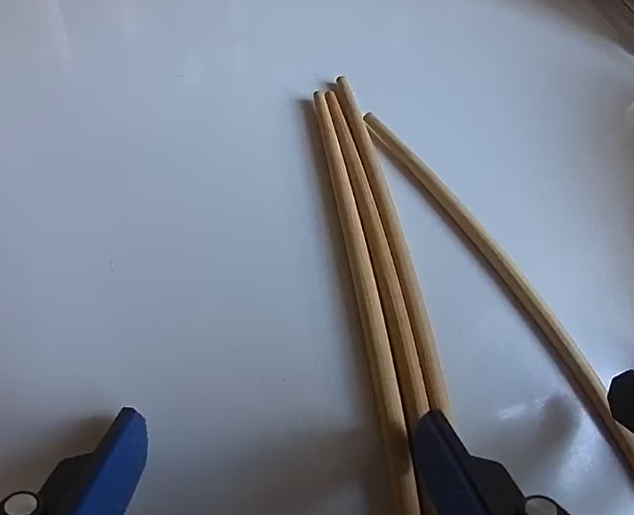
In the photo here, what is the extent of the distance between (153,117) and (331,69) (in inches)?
3.19

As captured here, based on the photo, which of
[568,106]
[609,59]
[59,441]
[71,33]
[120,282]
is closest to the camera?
[59,441]

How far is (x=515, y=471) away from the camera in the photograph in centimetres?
12.6

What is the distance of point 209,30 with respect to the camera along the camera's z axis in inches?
7.74

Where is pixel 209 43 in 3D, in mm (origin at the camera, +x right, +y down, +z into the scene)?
(-48, -100, 192)

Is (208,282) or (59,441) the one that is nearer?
(59,441)

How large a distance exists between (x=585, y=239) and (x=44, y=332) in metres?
0.211

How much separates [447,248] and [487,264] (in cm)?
1.7

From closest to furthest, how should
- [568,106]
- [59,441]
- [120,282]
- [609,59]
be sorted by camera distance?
[59,441] < [120,282] < [568,106] < [609,59]

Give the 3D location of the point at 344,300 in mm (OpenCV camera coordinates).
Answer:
(9, 14, 143)

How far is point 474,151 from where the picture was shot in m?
0.184

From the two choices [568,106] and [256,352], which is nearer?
[256,352]

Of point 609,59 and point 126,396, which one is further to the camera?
point 609,59

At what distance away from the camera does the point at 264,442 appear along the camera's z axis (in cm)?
12.0

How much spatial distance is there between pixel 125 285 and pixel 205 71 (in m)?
0.103

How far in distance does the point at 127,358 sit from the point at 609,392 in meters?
0.159

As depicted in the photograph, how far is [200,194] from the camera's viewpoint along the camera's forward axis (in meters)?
0.153

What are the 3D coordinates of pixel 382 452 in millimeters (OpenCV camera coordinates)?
(20, 56, 123)

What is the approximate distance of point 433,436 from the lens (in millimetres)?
103

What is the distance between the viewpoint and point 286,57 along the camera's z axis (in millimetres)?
194

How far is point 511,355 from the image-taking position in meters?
0.144

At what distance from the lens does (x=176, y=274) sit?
138 mm

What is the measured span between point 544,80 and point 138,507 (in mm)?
275
